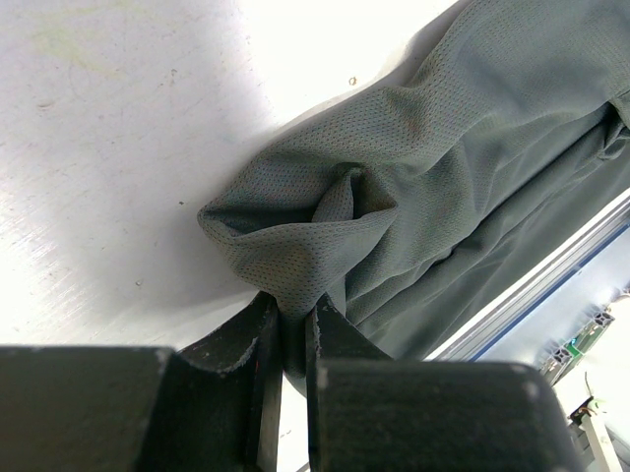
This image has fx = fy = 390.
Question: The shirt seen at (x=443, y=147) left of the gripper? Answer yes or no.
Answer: no

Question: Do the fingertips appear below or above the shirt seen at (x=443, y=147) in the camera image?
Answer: below

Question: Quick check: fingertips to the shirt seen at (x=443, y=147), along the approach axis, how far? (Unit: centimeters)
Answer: 2.9

